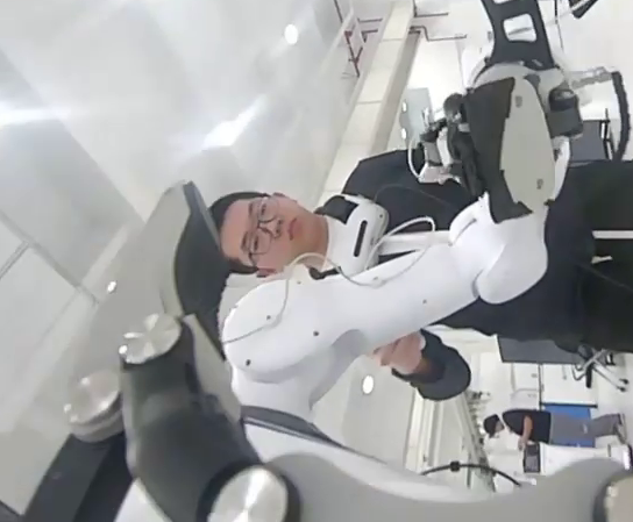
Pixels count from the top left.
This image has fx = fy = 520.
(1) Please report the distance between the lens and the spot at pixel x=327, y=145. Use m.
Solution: 6.403 meters
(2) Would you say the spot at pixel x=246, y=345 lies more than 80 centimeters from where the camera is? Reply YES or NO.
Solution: NO
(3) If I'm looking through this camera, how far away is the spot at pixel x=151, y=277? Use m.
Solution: 0.104 meters
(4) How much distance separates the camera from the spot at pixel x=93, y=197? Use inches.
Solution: 179.2 inches
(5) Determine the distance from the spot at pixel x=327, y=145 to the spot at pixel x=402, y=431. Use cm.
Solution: 338.9 centimeters
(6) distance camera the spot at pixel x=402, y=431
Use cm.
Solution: 455.7 centimeters
